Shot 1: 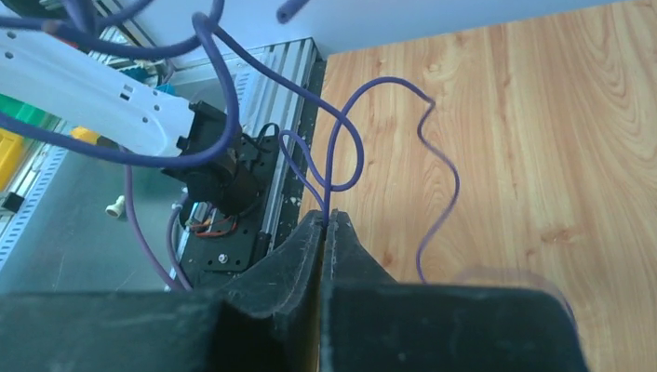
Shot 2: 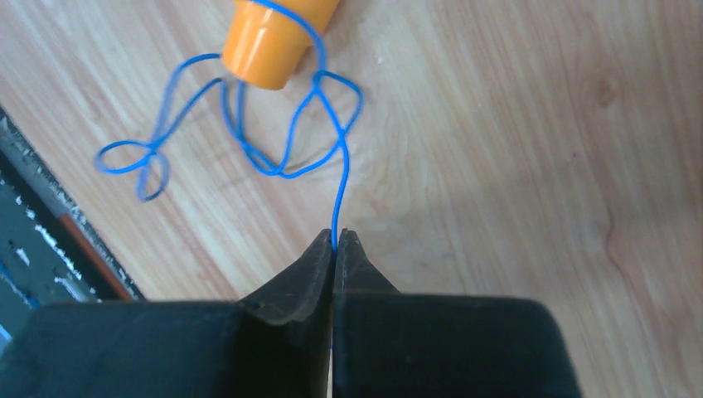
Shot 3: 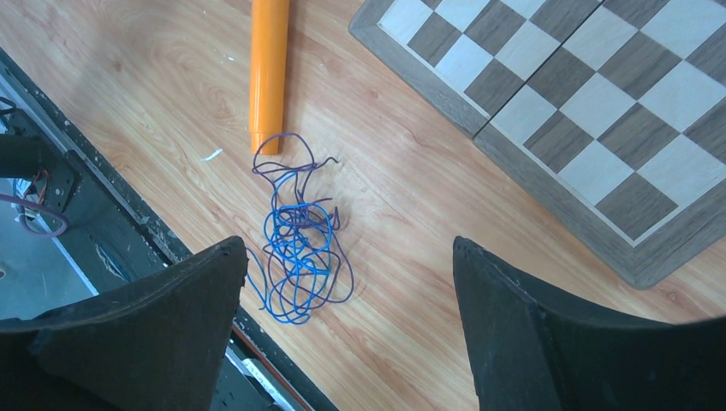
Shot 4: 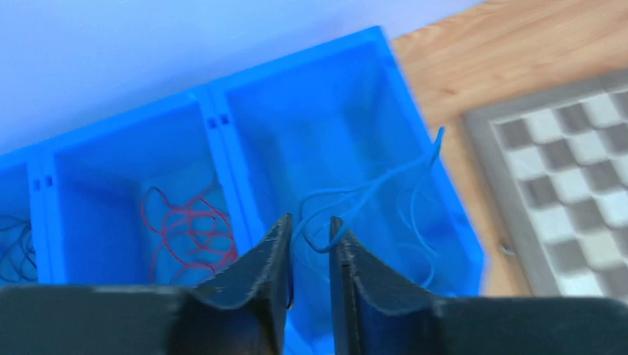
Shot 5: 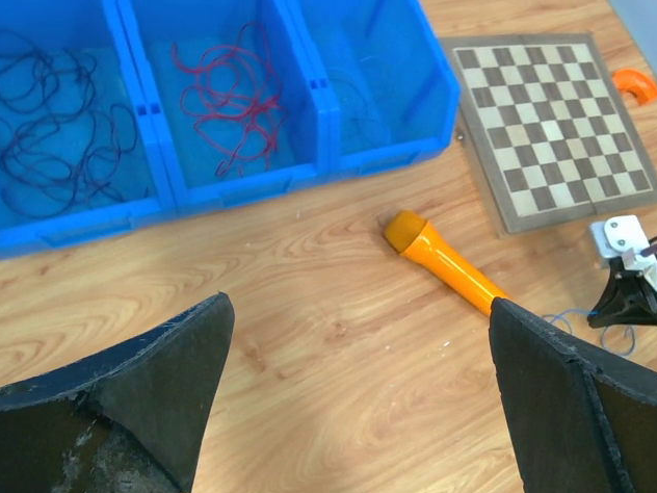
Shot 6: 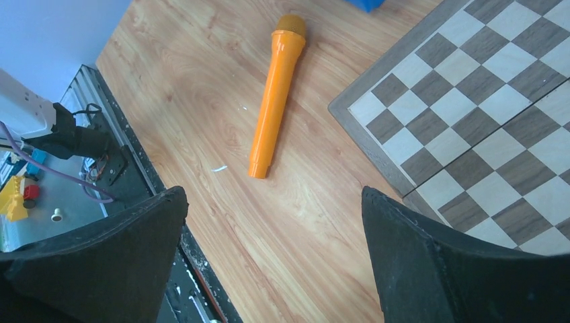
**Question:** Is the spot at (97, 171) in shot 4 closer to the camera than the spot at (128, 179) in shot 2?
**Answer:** no

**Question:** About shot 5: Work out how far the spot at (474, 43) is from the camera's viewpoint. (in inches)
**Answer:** 24.2 inches

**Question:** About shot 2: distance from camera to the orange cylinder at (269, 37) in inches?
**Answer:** 4.5 inches

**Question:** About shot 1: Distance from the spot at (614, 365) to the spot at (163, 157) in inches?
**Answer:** 17.2 inches

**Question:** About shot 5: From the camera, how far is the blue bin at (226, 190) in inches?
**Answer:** 17.3 inches

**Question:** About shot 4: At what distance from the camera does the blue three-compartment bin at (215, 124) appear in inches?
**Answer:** 11.1 inches

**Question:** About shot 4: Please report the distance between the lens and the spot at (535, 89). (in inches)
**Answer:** 14.8 inches

